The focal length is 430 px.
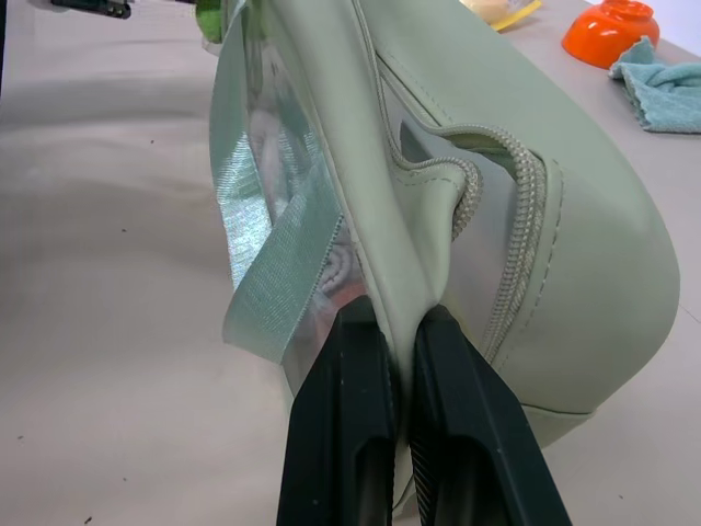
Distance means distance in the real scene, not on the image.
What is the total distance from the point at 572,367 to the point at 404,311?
0.053 metres

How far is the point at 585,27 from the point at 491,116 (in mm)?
537

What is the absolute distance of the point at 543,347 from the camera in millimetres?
96

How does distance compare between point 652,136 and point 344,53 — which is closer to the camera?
point 344,53

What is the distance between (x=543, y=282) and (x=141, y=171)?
0.298 m

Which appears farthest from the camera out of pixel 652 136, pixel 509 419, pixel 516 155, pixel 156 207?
pixel 652 136

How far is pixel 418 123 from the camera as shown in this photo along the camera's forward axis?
10.4 cm

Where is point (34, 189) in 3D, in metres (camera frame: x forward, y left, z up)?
(0.289, 0.210, 0.049)

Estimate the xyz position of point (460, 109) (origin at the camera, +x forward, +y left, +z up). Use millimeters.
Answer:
(103, -28, 37)

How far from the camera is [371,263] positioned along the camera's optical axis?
0.250 feet

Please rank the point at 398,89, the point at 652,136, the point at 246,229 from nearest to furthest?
the point at 398,89 < the point at 246,229 < the point at 652,136

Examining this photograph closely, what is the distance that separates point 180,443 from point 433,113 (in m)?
0.173

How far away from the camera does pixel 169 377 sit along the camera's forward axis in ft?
0.689

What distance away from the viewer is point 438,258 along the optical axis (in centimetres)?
8.3

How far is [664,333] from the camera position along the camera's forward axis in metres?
0.100

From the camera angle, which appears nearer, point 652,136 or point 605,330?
point 605,330

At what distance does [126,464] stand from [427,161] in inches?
7.05

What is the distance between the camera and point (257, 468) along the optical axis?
7.36 inches

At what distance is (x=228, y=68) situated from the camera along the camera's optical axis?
0.189m

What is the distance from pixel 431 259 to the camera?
0.084 m

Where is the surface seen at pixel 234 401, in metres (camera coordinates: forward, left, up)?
(0.206, 0.052, -0.067)

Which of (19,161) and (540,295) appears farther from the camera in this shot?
(19,161)

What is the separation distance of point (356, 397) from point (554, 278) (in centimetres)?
5.1
